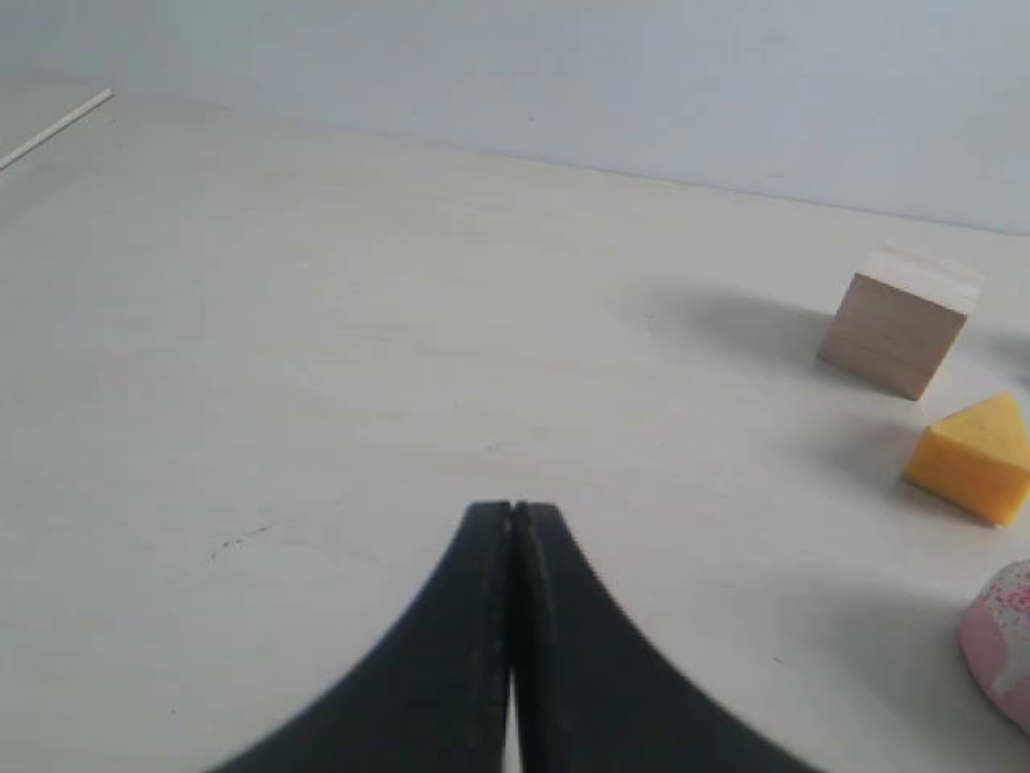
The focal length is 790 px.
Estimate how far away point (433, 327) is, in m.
0.451
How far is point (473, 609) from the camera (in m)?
0.085
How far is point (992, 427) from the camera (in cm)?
38.5
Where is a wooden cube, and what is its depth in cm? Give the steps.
Position in the image: (903, 313)
Edge pixels: (871, 380), (929, 258)
Span in the image = √((929 − 871)² + (380 − 258)²) = 135 px
True span ≈ 7.7 cm
Distance = focal length × true span / span in the image = 790 × 7.7 / 135 = 45.1 cm
